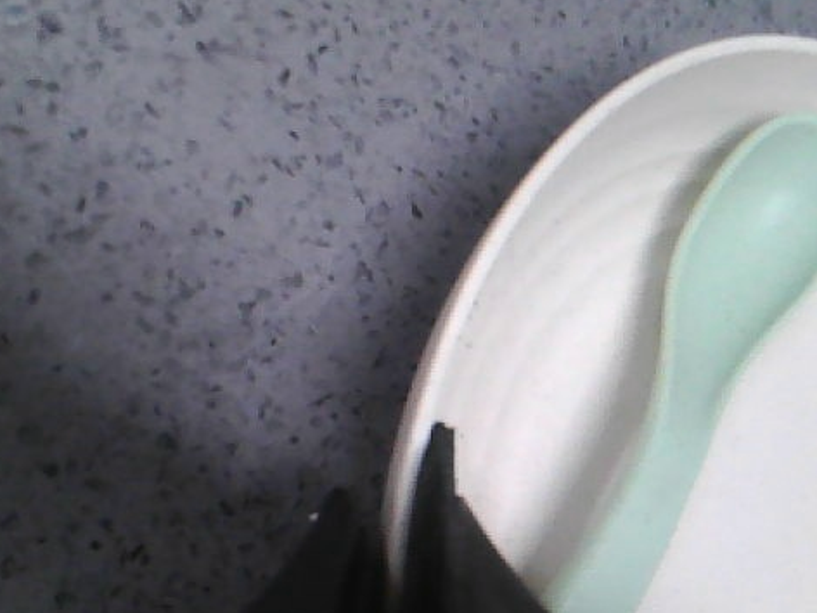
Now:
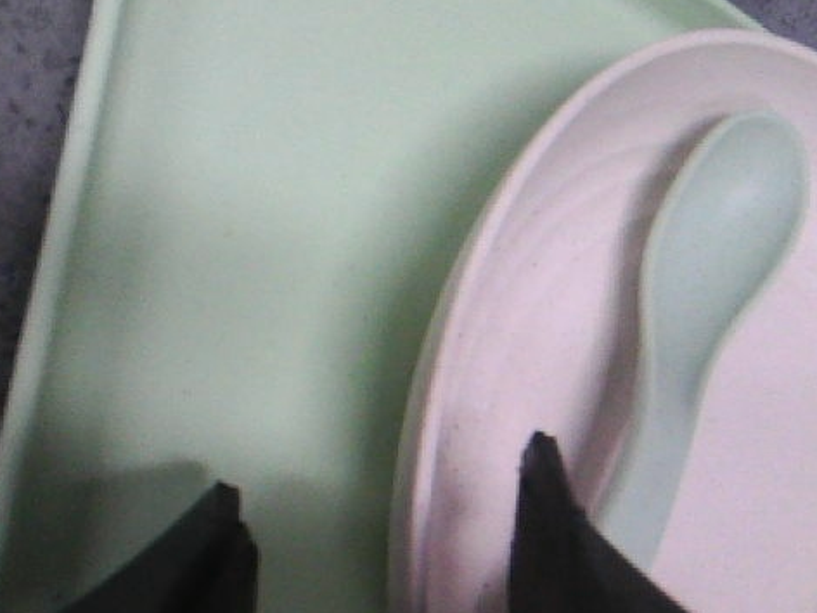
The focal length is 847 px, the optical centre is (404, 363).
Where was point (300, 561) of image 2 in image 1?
out of view
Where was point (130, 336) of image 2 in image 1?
out of view
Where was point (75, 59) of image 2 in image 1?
out of view
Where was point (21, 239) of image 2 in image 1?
out of view
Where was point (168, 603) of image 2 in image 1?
on the gripper
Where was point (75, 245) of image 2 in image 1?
out of view
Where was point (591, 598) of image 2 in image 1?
on the gripper
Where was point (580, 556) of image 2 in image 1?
on the gripper
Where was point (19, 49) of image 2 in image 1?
out of view
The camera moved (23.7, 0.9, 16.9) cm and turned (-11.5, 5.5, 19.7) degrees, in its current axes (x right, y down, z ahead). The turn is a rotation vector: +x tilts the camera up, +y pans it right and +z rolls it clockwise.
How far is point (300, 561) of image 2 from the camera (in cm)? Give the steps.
Match in image 1: out of view, so can't triangulate
Estimated depth ≈ 13.7 cm
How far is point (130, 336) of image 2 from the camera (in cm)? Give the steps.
Match in image 1: out of view, so can't triangulate
Estimated depth ≈ 12.6 cm
